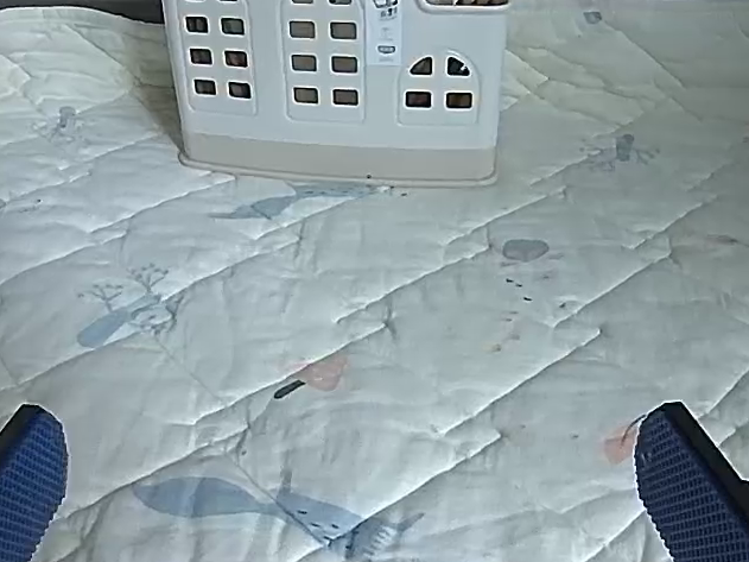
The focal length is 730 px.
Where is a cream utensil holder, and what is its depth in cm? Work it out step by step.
Position in the image: (335, 49)
Opposite edges: (171, 56), (498, 61)
Apparent size = √((498 - 171)² + (61 - 56)²) = 327 px
Real size ≈ 18.4 cm
Depth = focal length × real size / apparent size = 730 × 18.4 / 327 = 41.1 cm
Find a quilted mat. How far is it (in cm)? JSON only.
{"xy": [348, 352], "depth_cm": 30.5}
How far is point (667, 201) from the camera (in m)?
0.39
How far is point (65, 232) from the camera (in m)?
0.38
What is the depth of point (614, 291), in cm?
33.0
